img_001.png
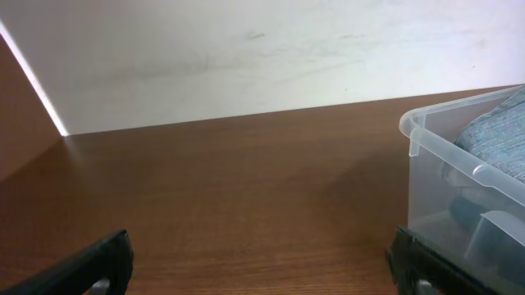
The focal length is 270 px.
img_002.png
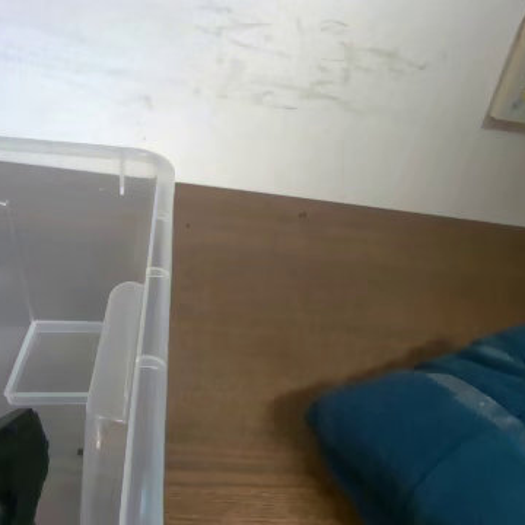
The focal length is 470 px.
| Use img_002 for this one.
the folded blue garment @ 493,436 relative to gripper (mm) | right by 100, down by 88 and forward by 88 |
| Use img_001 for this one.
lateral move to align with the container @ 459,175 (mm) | right by 139 |
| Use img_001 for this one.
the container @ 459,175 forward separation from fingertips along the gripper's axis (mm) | 88 |
